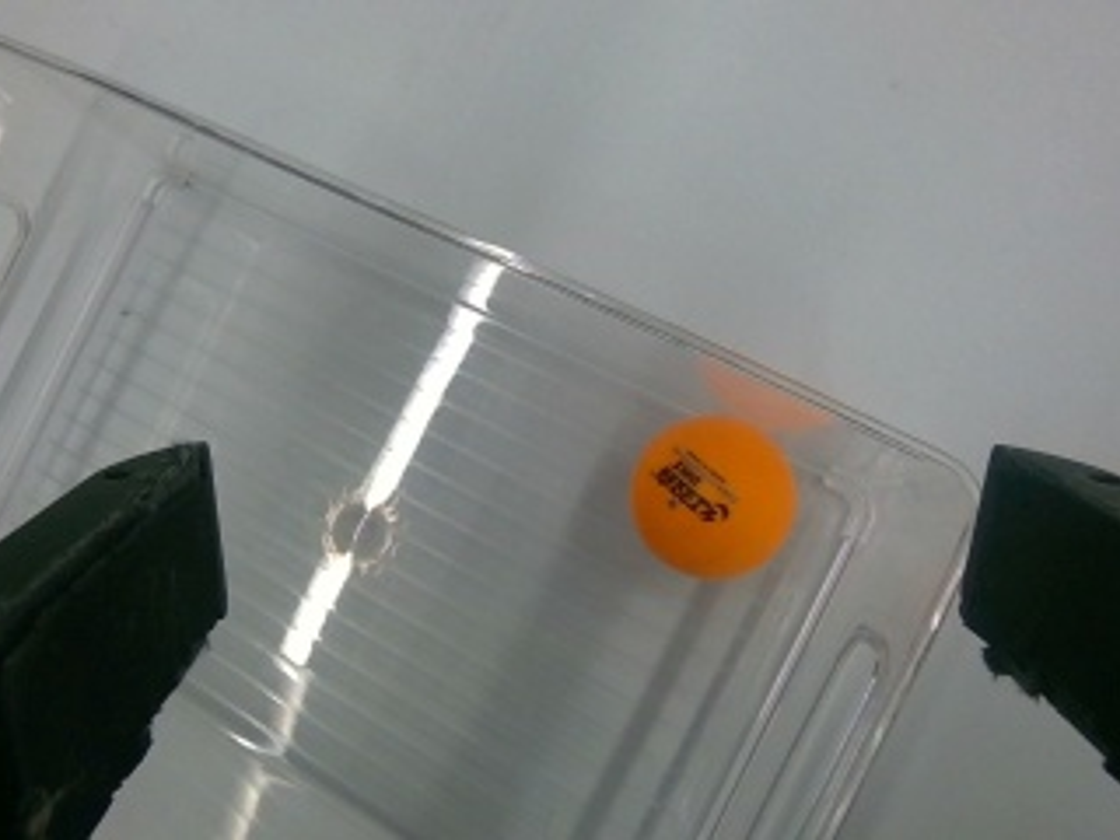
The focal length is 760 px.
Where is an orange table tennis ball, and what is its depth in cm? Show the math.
Position in the image: (712, 474)
Edge pixels: (631, 497), (796, 497)
Size in pixels = 796 - 631 = 165 px
True size ≈ 3.9 cm
Depth = focal length × true size / size in pixels = 760 × 3.9 / 165 = 18.0 cm
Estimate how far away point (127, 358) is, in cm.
26.5
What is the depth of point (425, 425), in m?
0.239
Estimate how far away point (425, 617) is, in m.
0.233
